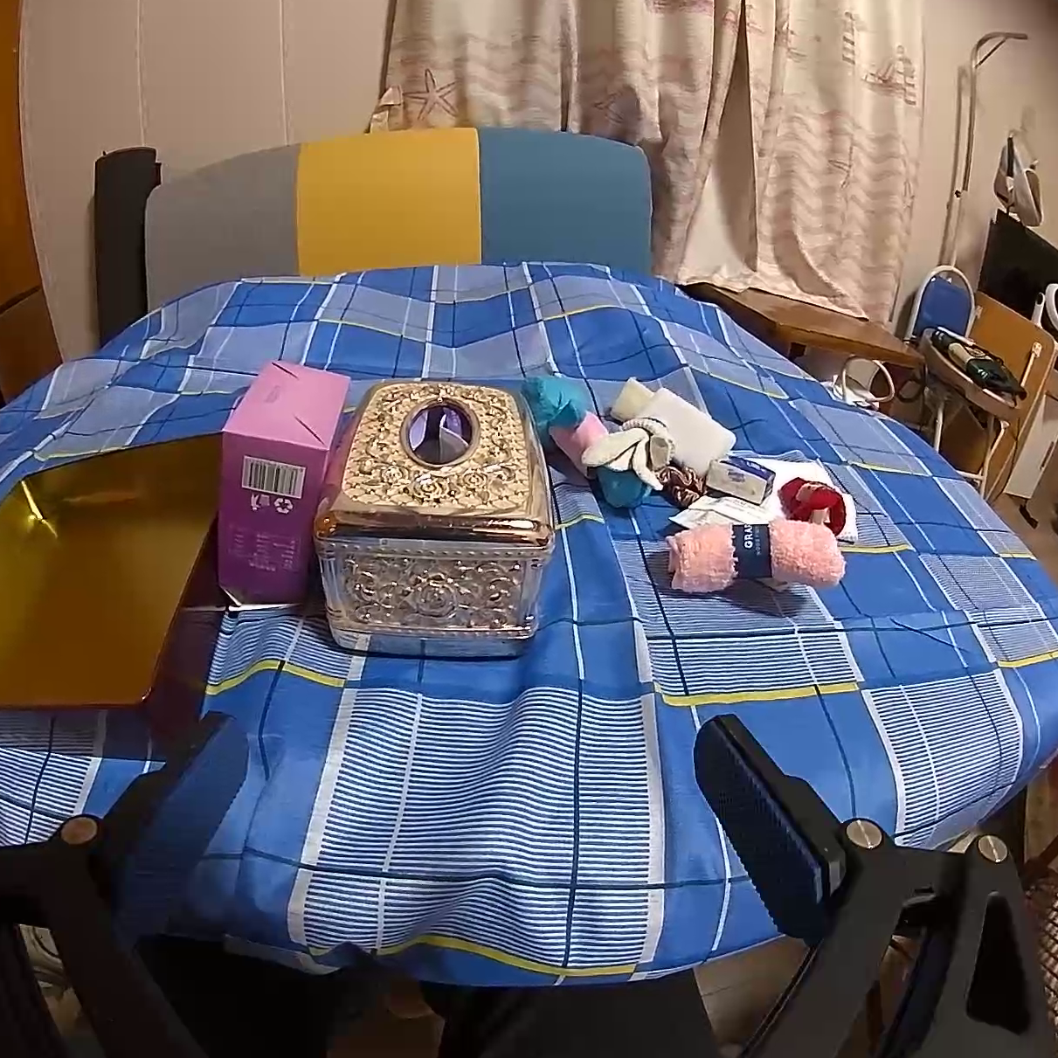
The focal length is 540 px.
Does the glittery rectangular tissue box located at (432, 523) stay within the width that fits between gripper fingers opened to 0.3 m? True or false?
True
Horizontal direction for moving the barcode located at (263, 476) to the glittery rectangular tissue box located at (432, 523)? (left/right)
Right
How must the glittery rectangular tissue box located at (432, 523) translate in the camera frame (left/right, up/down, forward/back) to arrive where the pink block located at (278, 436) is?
Left: 0.082 m, up: 0.047 m, forward: 0.009 m
